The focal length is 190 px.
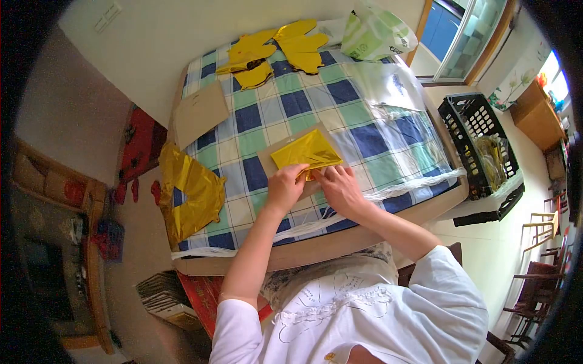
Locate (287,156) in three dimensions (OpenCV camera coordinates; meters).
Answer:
(-0.022, -0.060, 0.463)

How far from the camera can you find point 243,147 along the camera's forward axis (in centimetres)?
48.8

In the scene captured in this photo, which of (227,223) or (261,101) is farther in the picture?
(261,101)

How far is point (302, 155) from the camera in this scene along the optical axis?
17.96 inches

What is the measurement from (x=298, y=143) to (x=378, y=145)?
0.685 ft

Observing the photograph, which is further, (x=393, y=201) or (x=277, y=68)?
(x=277, y=68)

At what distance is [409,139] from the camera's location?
1.482 feet

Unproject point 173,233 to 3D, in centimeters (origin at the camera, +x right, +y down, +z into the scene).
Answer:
(-36.3, 15.6, 44.8)

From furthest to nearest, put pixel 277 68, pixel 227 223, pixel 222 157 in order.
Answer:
pixel 277 68
pixel 222 157
pixel 227 223

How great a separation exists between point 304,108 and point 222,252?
443mm

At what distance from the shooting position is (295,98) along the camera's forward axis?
51.3cm

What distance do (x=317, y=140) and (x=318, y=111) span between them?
0.319 feet

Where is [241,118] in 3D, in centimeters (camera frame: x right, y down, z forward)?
(-16.2, -18.4, 51.5)

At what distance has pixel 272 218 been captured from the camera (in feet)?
1.18

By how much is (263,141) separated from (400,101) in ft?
1.44

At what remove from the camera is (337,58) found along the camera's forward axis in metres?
0.54

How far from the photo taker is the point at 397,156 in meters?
0.43

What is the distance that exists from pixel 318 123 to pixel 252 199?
261mm

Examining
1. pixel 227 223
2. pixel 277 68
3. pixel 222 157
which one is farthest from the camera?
pixel 277 68

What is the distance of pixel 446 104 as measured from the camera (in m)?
0.45

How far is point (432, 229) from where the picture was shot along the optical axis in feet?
3.40

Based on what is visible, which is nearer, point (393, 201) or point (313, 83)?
point (393, 201)

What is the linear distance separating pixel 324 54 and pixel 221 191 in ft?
1.90
